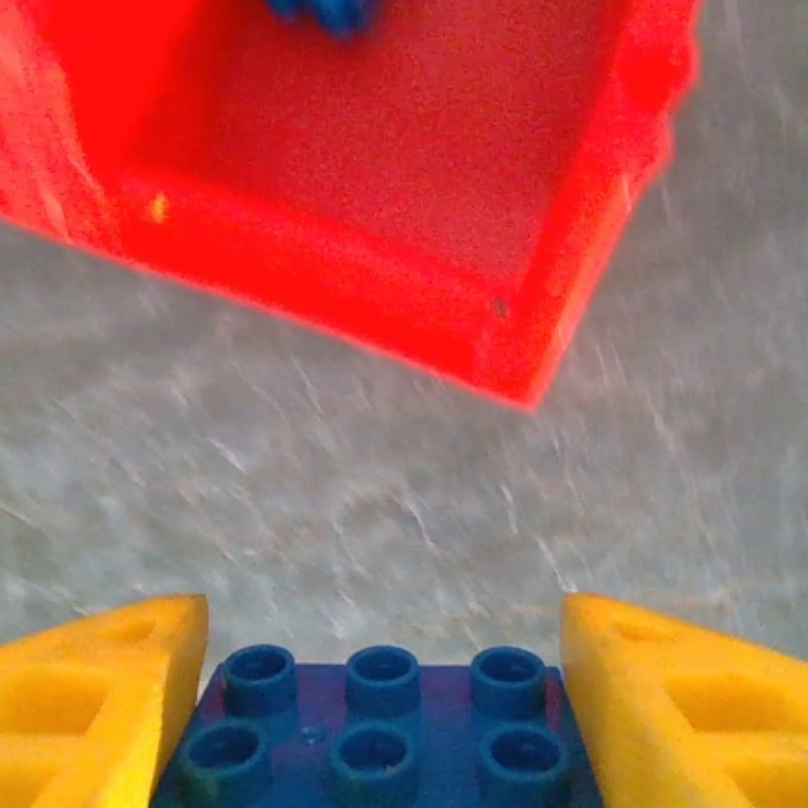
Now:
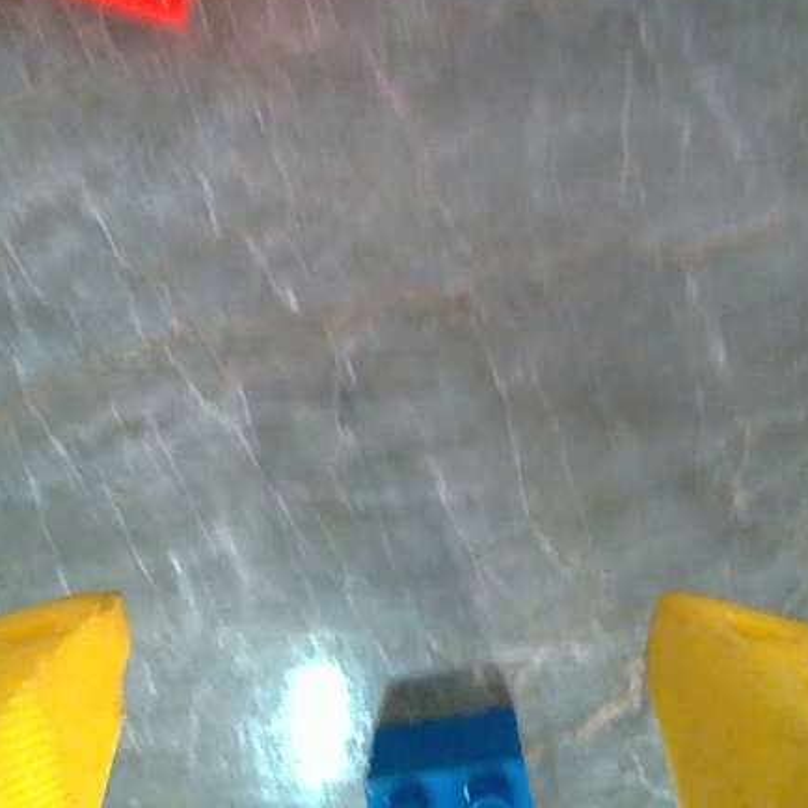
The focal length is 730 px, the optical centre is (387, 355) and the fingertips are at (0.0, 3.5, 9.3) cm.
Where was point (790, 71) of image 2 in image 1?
out of view
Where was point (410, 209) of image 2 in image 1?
[679, 531]
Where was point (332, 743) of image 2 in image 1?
out of view
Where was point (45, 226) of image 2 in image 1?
[369, 516]
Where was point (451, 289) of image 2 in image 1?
[712, 600]
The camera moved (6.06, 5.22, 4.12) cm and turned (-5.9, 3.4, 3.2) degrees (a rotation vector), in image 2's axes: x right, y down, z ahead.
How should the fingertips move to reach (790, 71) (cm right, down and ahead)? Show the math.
Same point in image 1: out of view, so can't triangulate
Depth by eye ≈ 14.4 cm
Right of the camera = (x - centre x) * depth / focal length = (790 - 387) * 14.4 / 730 = 7.9 cm
Down from the camera = (y - centre y) * depth / focal length = (71 - 355) * 14.4 / 730 = -5.6 cm
From the fingertips = (right, down, depth) - fingertips = (7.9, -5.6, 14.4) - (0.0, 3.5, 9.3) = (7.9, -9.1, 5.1) cm
Between the fingers? no
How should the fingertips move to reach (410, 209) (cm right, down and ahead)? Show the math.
Same point in image 1: (679, 531)
Lens distortion: small
Without the rotation = (679, 531) rotated by (5.9, -3.4, -3.2) degrees = (632, 436)
Disparity in y = 436 - 209 = 227 px
Pixels from centre = 436 - 355 = 81 px
Depth = (focal length * move down - pixels from centre * move ahead) / disparity = (730 * 5.22 - 81 * 4.12) / 227 = (3810.6 - 333.72) / 227 = 3476.88 / 227 = 15.3 cm
Right of the camera = (x - centre x) * depth / focal length = (410 - 387) * 15.3 / 730 = 0.5 cm
Down from the camera = (y - centre y) * depth / focal length = (209 - 355) * 15.3 / 730 = -3.1 cm
From the fingertips = (right, down, depth) - fingertips = (0.5, -3.1, 15.3) - (0.0, 3.5, 9.3) = (0.5, -6.6, 6.0) cm
Between the fingers? no
